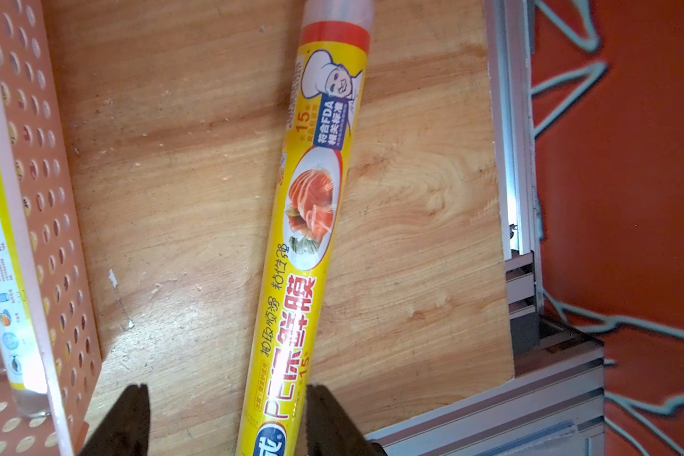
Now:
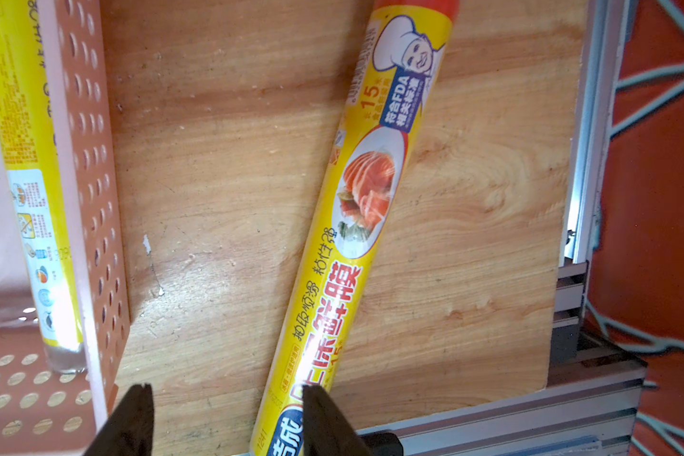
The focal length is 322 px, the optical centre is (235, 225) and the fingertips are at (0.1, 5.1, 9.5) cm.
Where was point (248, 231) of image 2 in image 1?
[211, 256]
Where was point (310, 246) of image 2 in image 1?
[268, 263]
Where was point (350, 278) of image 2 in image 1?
[307, 289]
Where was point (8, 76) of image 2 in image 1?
out of view
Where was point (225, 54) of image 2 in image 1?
[172, 95]
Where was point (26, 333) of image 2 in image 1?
out of view
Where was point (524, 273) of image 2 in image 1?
[474, 268]
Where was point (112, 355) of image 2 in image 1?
[80, 392]
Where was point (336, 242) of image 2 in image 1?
[289, 256]
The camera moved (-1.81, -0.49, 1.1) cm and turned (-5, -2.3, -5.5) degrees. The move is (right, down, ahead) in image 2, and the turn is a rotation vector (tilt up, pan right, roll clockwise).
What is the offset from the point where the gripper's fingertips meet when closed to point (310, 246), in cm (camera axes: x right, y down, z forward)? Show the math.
In image 1: (268, 263)
Lens distortion: small
With the camera's turn undone = (268, 263) rotated by (5, 2.3, 5.5) degrees = (278, 238)
Parallax in x = 278 - 310 = -32 px
Pixels from centre = 278 - 235 = 43 px
Depth = (focal length * move right - pixels from centre * move ahead) / parallax = (322 * (-1.81) - 43 * 1.1) / (-32) = (-582.82 - 47.3) / (-32) = -630.12 / (-32) = 19.7 cm
Right of the camera = (x - centre x) * depth / focal length = (310 - 235) * 19.7 / 322 = 4.6 cm
Down from the camera = (y - centre y) * depth / focal length = (246 - 225) * 19.7 / 322 = 1.3 cm
Offset = (right, down, depth) - fingertips = (4.6, 1.3, 19.7) - (0.1, 5.1, 9.5) = (4.5, -3.8, 10.2) cm
If I closed now, would that point be between the fingertips? no
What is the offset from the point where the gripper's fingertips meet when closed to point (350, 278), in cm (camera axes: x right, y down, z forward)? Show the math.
In image 1: (307, 289)
Lens distortion: small
With the camera's turn undone = (307, 289) rotated by (5, 2.3, 5.5) degrees = (314, 268)
Parallax in x = 314 - 350 = -36 px
Pixels from centre = 314 - 235 = 79 px
Depth = (focal length * move right - pixels from centre * move ahead) / parallax = (322 * (-1.81) - 79 * 1.1) / (-36) = (-582.82 - 86.9) / (-36) = -669.72 / (-36) = 18.6 cm
Right of the camera: about 6.7 cm
Down from the camera: about 2.9 cm
Offset = (right, down, depth) - fingertips = (6.7, 2.9, 18.6) - (0.1, 5.1, 9.5) = (6.6, -2.2, 9.1) cm
If I closed now, would that point be between the fingertips? no
